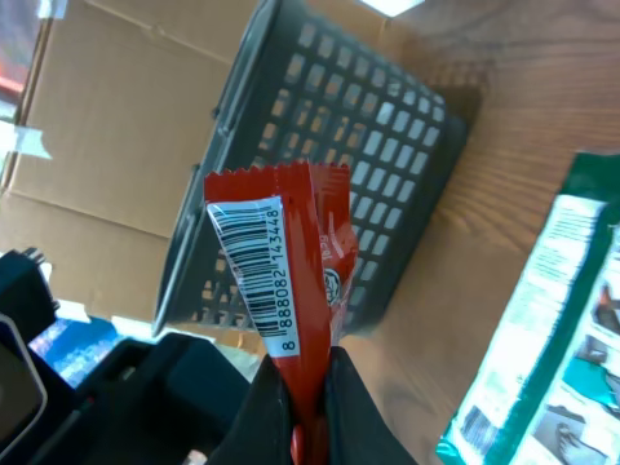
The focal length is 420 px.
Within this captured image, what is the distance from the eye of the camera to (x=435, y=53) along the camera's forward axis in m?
0.649

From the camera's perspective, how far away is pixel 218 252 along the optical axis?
0.462m

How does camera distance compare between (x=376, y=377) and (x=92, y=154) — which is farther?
(x=92, y=154)

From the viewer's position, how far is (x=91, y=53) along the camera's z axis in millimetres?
750

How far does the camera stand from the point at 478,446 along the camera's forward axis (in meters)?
0.350

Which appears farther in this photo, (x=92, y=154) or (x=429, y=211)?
(x=92, y=154)

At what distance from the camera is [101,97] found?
2.532 feet

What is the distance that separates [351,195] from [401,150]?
0.077m

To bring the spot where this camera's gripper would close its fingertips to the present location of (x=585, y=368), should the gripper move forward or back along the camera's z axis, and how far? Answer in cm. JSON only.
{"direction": "forward", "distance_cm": 19.5}

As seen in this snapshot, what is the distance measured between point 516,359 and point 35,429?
1.123 feet

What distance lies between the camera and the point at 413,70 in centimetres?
70.0

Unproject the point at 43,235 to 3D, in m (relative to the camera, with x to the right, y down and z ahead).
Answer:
(-0.529, 0.006, 0.810)

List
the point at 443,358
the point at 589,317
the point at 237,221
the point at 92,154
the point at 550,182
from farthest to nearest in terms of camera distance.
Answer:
1. the point at 92,154
2. the point at 443,358
3. the point at 550,182
4. the point at 589,317
5. the point at 237,221

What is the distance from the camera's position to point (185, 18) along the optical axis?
2.537 feet

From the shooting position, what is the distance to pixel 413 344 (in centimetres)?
48.9

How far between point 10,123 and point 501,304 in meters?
0.897

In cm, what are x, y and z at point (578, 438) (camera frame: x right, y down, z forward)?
(17.6, 13.5, 27.9)

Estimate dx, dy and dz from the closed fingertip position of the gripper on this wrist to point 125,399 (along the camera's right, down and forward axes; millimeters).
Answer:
(-53, 17, 31)

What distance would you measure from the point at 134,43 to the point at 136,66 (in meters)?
0.041

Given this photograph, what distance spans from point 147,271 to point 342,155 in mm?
589

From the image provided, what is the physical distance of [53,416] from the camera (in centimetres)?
12.1

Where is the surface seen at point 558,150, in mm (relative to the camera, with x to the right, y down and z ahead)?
(228, -75, 389)

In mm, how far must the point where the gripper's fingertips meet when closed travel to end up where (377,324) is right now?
493

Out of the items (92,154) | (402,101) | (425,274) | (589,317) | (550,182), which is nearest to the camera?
(589,317)

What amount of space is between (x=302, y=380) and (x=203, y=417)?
64 millimetres

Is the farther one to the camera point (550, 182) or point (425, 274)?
point (425, 274)

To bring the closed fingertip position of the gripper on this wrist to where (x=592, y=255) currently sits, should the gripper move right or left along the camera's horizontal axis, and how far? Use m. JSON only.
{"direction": "right", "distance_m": 0.211}
